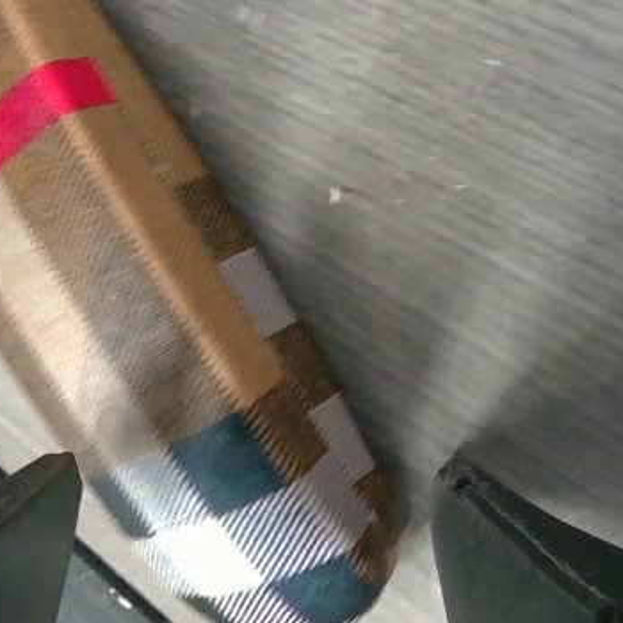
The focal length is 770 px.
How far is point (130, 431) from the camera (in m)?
0.15
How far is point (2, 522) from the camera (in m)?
0.11
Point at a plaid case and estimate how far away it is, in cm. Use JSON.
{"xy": [107, 267], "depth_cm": 13.6}
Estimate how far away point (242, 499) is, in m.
0.14
